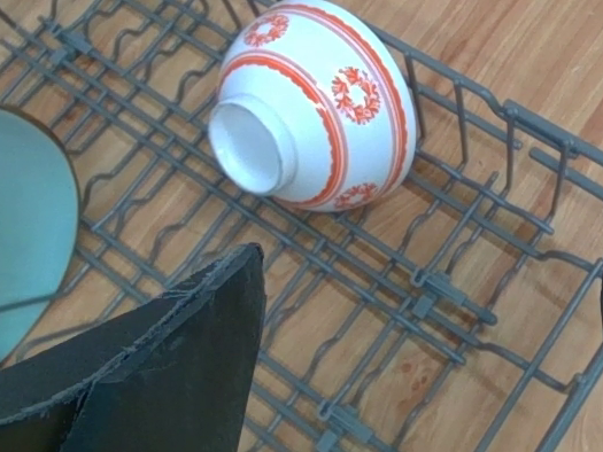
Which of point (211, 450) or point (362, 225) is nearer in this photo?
point (211, 450)

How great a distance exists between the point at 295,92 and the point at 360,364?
0.485 ft

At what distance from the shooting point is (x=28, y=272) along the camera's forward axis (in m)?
0.43

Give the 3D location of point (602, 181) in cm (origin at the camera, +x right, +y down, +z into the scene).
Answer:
(16.9, -2.4, 39.9)

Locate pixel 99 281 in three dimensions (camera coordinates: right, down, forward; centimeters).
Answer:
(-11.2, 3.1, 45.5)

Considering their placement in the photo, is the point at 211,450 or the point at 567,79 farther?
the point at 567,79

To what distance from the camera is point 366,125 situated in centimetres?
34.5

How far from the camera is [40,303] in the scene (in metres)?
0.45

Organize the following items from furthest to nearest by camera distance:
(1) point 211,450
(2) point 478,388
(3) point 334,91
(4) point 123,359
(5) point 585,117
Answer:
(5) point 585,117 > (2) point 478,388 > (3) point 334,91 > (1) point 211,450 > (4) point 123,359

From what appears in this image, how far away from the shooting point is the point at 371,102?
34.3 cm

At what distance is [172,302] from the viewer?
0.12 m

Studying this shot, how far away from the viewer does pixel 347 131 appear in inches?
13.57

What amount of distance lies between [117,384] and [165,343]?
14 millimetres

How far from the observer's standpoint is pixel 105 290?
17.81 inches

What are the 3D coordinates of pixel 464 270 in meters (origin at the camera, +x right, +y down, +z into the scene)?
(0.090, 0.024, 0.404)

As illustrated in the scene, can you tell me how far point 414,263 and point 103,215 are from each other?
0.19 meters

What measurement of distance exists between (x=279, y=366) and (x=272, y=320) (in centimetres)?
2.8

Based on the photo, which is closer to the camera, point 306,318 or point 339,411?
point 339,411

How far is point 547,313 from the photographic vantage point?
1.260ft

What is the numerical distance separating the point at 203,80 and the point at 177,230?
0.10m

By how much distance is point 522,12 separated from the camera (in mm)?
447

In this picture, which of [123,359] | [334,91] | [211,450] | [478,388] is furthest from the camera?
[478,388]

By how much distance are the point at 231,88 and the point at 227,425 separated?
9.89 inches
